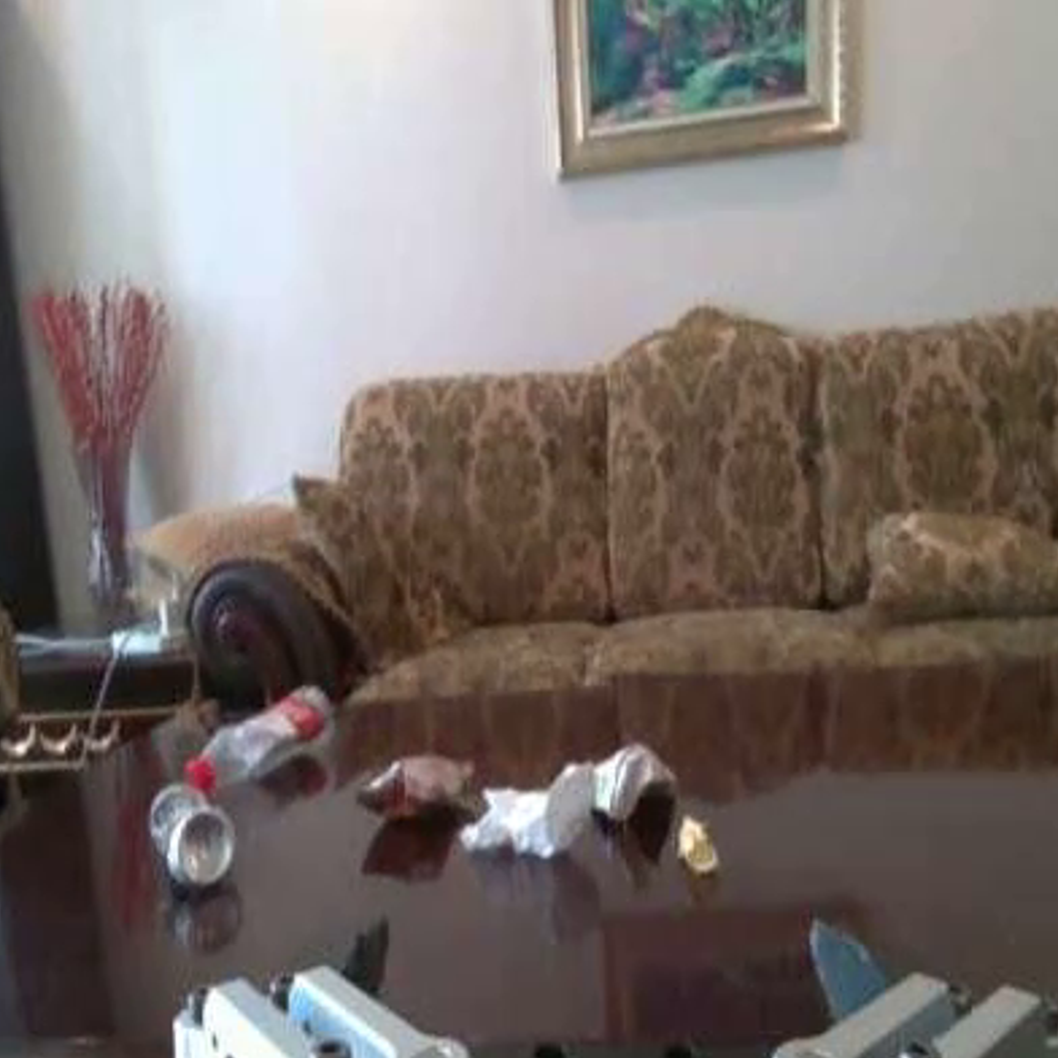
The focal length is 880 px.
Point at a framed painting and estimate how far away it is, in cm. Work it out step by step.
Position in the image: (667, 76)
Edge pixels: (560, 86), (846, 86)
Apparent size = 846 − 560 = 286 px
Real size ≈ 78.0 cm
Depth = focal length × real size ÷ apparent size = 880 × 78.0 ÷ 286 = 240.0 cm
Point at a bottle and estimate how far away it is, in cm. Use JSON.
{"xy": [249, 748], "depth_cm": 102.7}
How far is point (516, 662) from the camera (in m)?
1.824
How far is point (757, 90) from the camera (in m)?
2.400
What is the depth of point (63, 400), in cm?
258.7
